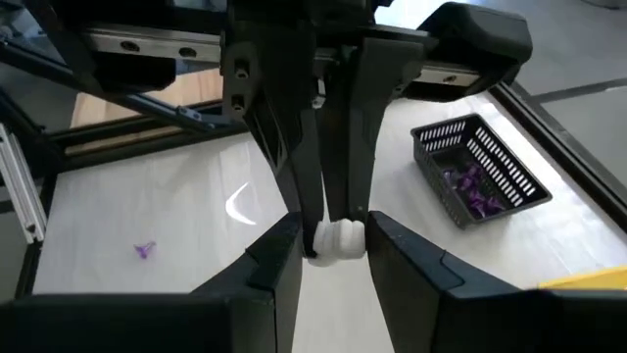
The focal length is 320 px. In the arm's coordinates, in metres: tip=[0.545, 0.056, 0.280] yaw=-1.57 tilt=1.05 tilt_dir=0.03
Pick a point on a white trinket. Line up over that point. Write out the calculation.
White trinket: at (338, 240)
Where the gripper would land: (341, 229)
Offset right in the picture ~ -0.001 m
Offset up in the picture ~ -0.006 m
Picture right, in the arm's axes = (cos(yaw), sin(yaw)) = (cos(-1.57), sin(-1.57)) = (0.001, -1.000)
Picture up, in the arm's axes = (-sin(yaw), cos(yaw)) = (1.000, 0.001)
Move = offset right * picture right + offset up * picture up = -0.001 * (0.001, -1.000) + (-0.006) * (1.000, 0.001) = (-0.006, 0.001) m
New position = tip + move = (0.545, 0.056) + (-0.006, 0.001) = (0.539, 0.057) m
Length of the move = sqrt((-0.006)**2 + 0.001**2) = 0.006 m
Lined up already (within 0.02 m)? 0.006 < 0.02, so yes
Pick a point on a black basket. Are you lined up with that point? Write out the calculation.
Black basket: at (475, 171)
Where the gripper would land: (341, 229)
Offset right in the picture ~ 0.214 m
Offset up in the picture ~ 0.240 m
Picture right, in the arm's axes = (cos(yaw), sin(yaw)) = (cos(-1.57), sin(-1.57)) = (0.001, -1.000)
Picture up, in the arm's axes = (-sin(yaw), cos(yaw)) = (1.000, 0.001)
Move = offset right * picture right + offset up * picture up = 0.214 * (0.001, -1.000) + 0.240 * (1.000, 0.001) = (0.240, -0.214) m
New position = tip + move = (0.545, 0.056) + (0.240, -0.214) = (0.785, -0.158) m
Length of the move = sqrt(0.240**2 + (-0.214)**2) = 0.322 m
Lined up (within 0.02 m)? 0.322 >= 0.02, so no
